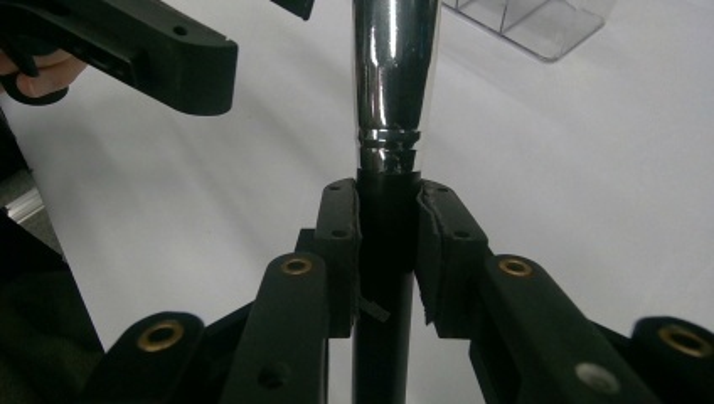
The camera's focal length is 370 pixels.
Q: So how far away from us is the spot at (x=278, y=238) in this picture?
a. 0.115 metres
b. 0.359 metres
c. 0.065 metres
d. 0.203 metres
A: d.
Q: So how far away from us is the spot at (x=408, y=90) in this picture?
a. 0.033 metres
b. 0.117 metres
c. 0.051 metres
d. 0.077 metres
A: d.
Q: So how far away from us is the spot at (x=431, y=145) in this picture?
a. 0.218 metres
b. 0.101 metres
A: a.
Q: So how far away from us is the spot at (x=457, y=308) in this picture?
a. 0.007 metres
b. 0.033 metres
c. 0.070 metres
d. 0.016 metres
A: c.
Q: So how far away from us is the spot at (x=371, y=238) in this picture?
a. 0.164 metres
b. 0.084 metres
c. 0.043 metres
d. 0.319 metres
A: b.
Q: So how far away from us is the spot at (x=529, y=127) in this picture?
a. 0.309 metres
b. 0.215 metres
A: b.
